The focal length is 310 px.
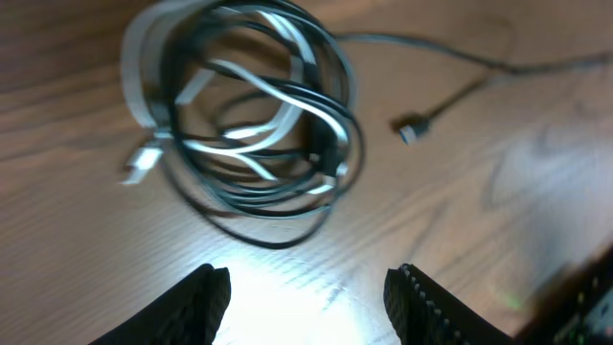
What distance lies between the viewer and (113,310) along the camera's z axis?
0.673ft

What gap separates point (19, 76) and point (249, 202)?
15.5 cm

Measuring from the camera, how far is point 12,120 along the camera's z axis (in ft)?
0.59

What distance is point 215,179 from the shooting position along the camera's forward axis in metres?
0.22

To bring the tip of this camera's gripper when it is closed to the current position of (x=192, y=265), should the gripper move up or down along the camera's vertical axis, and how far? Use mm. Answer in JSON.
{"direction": "down", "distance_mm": 33}

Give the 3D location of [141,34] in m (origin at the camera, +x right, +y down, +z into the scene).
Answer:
(-0.108, -0.089, 0.199)

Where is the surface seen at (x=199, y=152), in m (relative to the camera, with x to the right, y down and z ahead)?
(-0.076, -0.014, 0.217)

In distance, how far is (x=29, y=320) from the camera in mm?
190

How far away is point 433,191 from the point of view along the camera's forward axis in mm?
292

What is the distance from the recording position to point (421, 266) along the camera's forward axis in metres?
0.29

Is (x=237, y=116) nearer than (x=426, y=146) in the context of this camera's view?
Yes

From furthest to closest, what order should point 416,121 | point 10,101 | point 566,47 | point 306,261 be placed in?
point 566,47, point 416,121, point 306,261, point 10,101

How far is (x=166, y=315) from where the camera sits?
0.06 m

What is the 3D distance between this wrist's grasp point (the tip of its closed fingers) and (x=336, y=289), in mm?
182

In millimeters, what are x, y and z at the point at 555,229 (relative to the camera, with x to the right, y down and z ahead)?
(287, 66, 359)

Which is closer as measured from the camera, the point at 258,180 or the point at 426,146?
the point at 258,180

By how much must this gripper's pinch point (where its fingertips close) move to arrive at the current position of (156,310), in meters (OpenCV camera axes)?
(-0.031, -0.005, -0.030)

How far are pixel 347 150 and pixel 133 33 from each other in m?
0.16

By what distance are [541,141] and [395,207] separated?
0.657 feet

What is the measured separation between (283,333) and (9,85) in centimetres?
24.6

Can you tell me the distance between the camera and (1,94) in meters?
0.18

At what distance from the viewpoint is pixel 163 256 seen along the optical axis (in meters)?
0.21

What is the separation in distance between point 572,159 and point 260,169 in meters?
0.37

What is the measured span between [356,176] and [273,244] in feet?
0.29

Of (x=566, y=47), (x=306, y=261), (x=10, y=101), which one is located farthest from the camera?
(x=566, y=47)

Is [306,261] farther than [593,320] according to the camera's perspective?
No

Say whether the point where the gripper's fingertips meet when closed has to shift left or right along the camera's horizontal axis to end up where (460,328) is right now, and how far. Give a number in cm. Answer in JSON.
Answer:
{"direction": "right", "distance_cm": 3.0}
